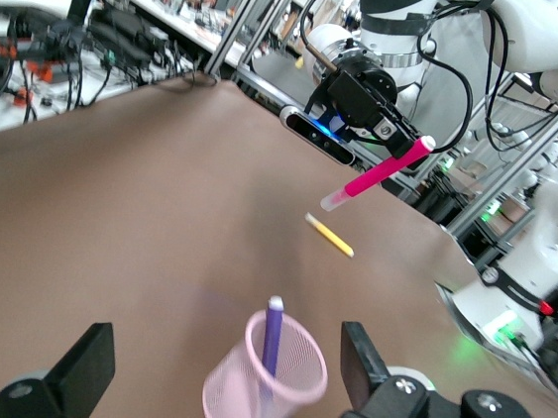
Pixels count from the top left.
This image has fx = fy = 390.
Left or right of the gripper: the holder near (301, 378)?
Right
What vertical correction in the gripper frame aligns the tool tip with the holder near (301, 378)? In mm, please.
Down 125 millimetres
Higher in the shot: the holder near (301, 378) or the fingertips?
The fingertips
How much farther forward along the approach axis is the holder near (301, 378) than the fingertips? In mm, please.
164 millimetres
